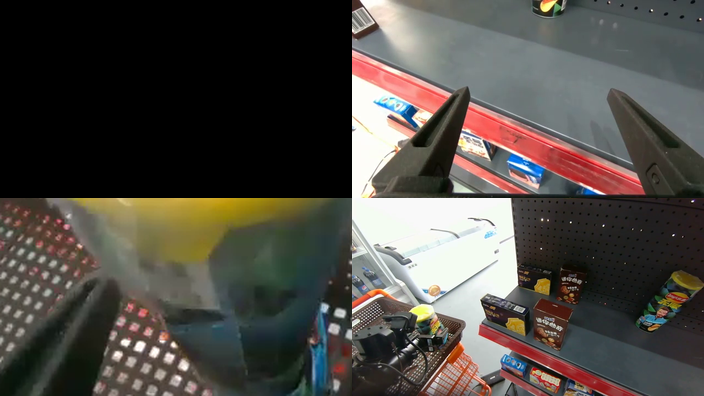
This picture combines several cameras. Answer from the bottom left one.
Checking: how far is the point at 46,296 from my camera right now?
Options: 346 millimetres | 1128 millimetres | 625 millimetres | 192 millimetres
346 millimetres
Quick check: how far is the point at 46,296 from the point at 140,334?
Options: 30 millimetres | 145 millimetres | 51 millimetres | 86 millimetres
86 millimetres
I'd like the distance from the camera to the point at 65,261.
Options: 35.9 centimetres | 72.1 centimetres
35.9 centimetres
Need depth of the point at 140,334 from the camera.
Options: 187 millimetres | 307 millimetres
307 millimetres
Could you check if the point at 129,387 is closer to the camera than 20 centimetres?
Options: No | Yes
No
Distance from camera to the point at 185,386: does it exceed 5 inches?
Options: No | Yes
Yes
